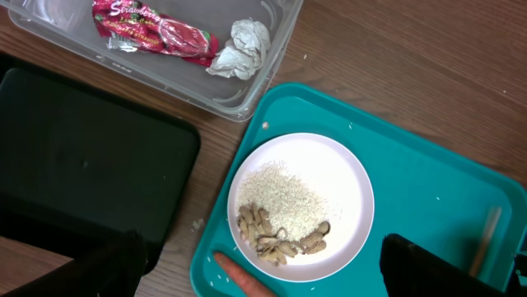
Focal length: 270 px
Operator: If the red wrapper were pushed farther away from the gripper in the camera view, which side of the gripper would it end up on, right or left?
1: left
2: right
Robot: 1
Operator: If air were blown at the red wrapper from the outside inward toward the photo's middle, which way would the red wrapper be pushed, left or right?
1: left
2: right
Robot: 2
